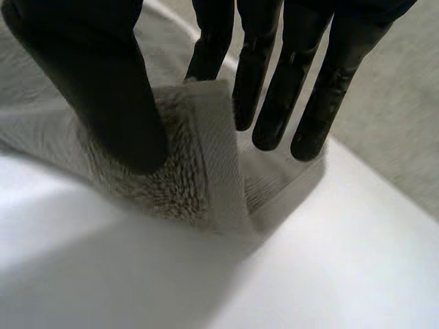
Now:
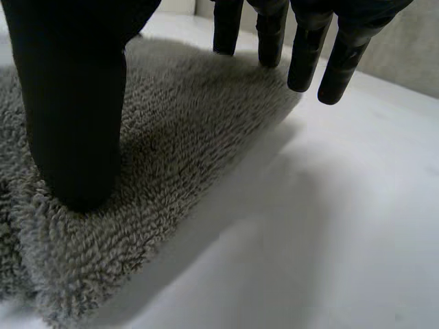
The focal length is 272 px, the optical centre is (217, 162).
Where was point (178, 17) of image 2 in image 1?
out of view
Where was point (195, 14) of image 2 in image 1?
out of view
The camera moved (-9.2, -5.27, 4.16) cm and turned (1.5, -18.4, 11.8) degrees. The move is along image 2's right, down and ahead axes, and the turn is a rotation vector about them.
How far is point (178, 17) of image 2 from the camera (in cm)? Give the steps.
Match in image 1: out of view, so can't triangulate
Depth: about 74.2 cm
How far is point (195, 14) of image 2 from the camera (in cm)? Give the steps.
Match in image 1: out of view, so can't triangulate
Depth: about 85.5 cm
